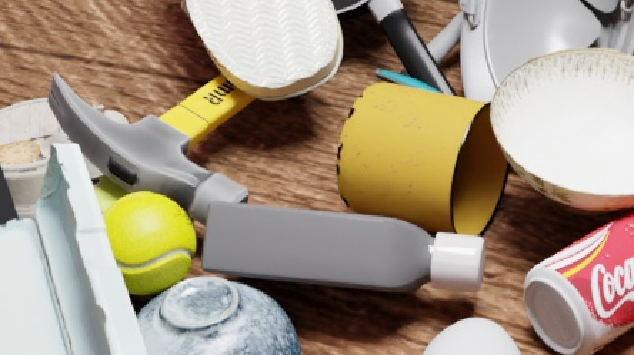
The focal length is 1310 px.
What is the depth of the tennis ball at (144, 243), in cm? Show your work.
Endpoints: (149, 191), (149, 296)
Actual size: about 6.8 cm
Size in pixels = 296 - 191 = 105 px
Depth = focal length * actual size / size in pixels = 1310 * 6.8 / 105 = 84.8 cm
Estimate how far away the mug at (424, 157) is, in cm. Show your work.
Endpoints: (337, 164), (508, 165)
Actual size: about 12.2 cm
Size in pixels = sqrt((508 - 337)^2 + (165 - 164)^2) = 171 px
Depth = focal length * actual size / size in pixels = 1310 * 12.2 / 171 = 93.5 cm
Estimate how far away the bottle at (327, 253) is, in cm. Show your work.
Endpoints: (204, 235), (483, 264)
Actual size: about 18.2 cm
Size in pixels = sqrt((483 - 204)^2 + (264 - 235)^2) = 281 px
Depth = focal length * actual size / size in pixels = 1310 * 18.2 / 281 = 84.8 cm
